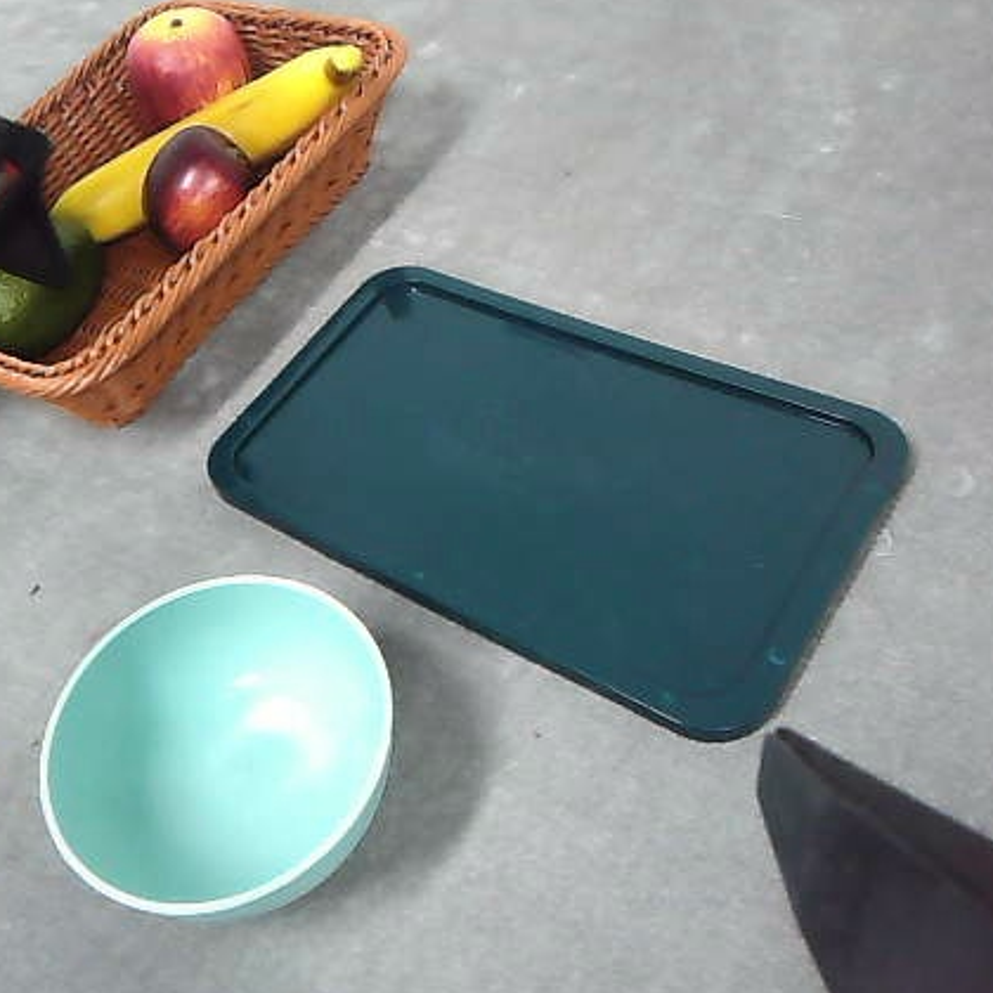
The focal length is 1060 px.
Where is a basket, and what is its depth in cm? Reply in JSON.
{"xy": [161, 301], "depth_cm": 48.2}
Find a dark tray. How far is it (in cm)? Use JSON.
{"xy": [644, 514], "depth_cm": 43.1}
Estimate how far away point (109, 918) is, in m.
0.380
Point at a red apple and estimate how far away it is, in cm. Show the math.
Position in the image: (187, 57)
Endpoints: (130, 86), (235, 33)
Apparent span = √((235 - 130)² + (86 - 33)²) = 118 px
Physical span ≈ 6.8 cm
Depth = focal length · physical span / apparent span = 1060 · 6.8 / 118 = 61.1 cm
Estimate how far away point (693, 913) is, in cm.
34.0
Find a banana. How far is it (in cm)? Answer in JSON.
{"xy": [277, 105], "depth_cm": 56.5}
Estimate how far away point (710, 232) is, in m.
0.527
